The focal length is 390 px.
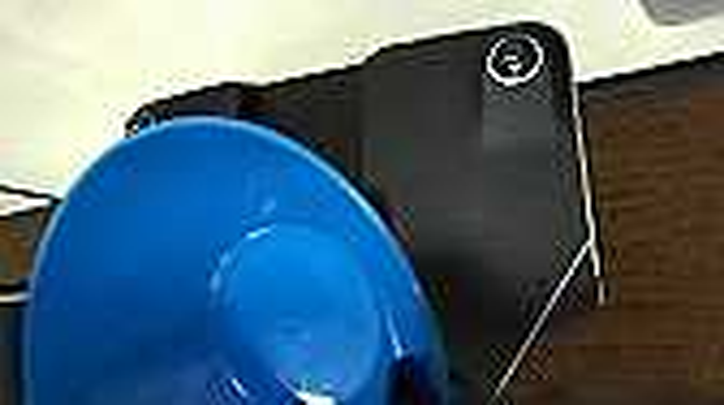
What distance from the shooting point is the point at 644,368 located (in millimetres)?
539

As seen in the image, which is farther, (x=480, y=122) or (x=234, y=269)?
(x=480, y=122)

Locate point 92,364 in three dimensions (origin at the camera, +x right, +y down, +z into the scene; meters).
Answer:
(-0.115, 0.069, 0.166)

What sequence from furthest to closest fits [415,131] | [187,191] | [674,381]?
[674,381]
[415,131]
[187,191]

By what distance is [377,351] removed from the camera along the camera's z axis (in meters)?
0.158

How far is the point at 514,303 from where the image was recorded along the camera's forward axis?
37.3 cm

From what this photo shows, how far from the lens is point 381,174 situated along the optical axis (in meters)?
0.453

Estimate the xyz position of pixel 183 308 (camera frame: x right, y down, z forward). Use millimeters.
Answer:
(-85, 50, 185)

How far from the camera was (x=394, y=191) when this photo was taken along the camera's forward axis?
0.444 m

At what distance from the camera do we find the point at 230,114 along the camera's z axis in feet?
1.834

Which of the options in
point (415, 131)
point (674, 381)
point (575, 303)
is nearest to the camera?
point (575, 303)

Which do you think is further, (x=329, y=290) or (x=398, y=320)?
(x=329, y=290)

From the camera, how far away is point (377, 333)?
0.158 m

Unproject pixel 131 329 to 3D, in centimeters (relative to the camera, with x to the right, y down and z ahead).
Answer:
(-10.2, 5.7, 17.3)

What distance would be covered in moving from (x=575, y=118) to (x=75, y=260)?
0.418 meters

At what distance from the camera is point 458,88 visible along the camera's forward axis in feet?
1.442

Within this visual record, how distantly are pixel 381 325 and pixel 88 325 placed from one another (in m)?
0.124

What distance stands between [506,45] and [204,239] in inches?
14.99

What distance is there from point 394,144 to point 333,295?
1.027ft

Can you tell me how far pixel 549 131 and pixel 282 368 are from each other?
1.146 feet

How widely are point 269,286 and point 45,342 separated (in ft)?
0.296

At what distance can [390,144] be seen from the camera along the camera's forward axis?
456mm

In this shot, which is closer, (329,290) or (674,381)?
(329,290)
